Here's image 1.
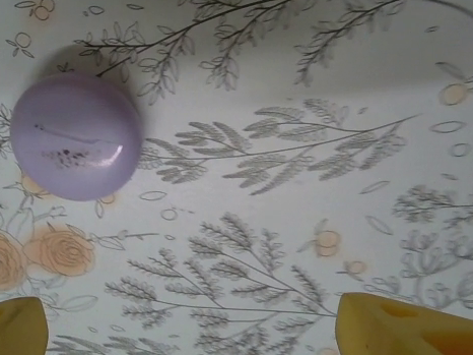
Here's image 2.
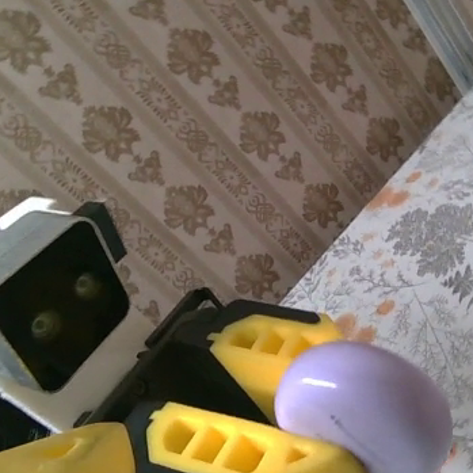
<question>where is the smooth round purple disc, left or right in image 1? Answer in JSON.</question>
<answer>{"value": "left"}</answer>
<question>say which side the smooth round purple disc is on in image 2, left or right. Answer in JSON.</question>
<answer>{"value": "right"}</answer>
